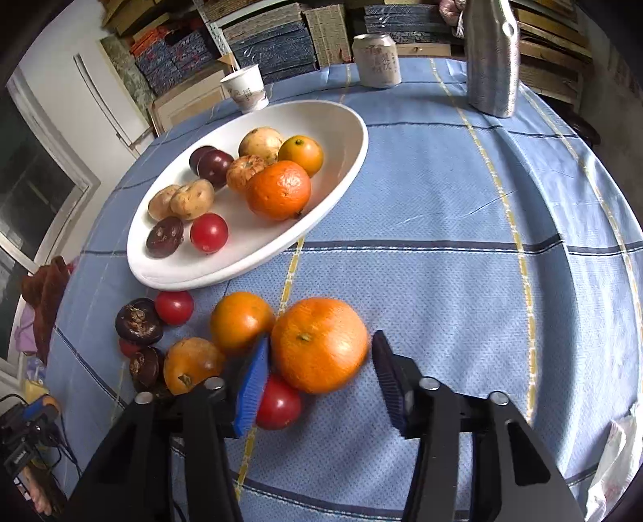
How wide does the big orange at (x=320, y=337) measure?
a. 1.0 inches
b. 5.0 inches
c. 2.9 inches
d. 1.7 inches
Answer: d.
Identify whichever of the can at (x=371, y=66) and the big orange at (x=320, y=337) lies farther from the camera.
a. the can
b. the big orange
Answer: a.
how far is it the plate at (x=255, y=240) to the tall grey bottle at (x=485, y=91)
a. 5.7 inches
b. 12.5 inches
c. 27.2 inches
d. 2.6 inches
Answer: b.
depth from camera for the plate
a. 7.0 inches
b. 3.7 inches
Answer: a.
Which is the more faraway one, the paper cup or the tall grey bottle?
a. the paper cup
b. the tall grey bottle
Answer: a.
